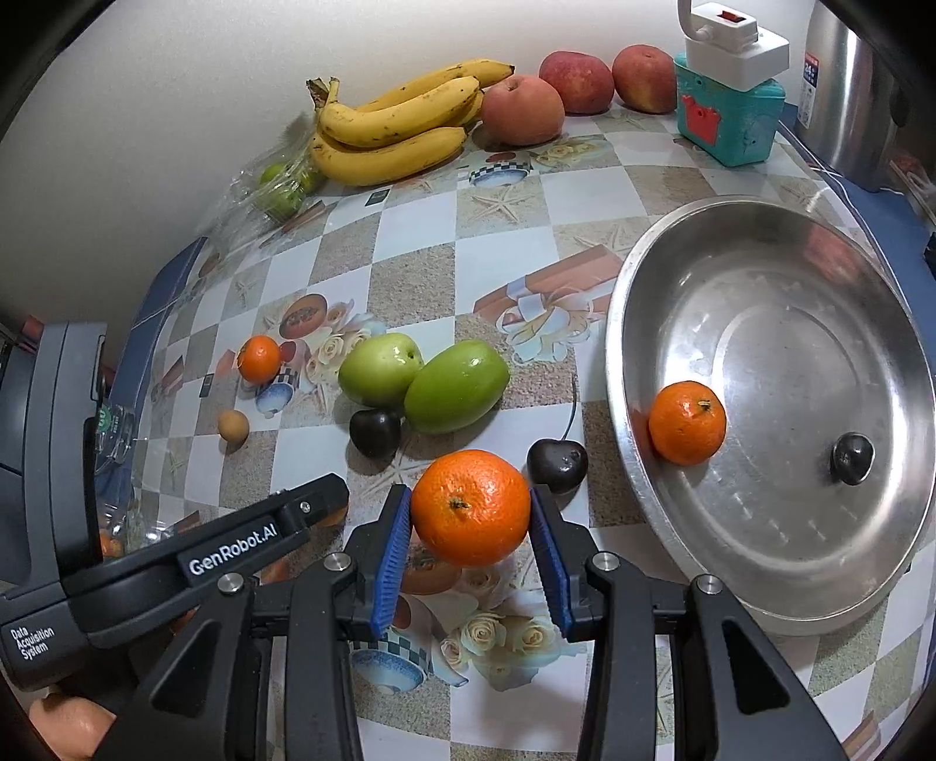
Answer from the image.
Give me the width of the mandarin near 469,506, please.
approximately 3.8 centimetres
What's the depth to the dark cherry near 557,466?
approximately 14.8 centimetres
Which is the more distant of the mandarin near 469,506 and the steel bowl?
the steel bowl
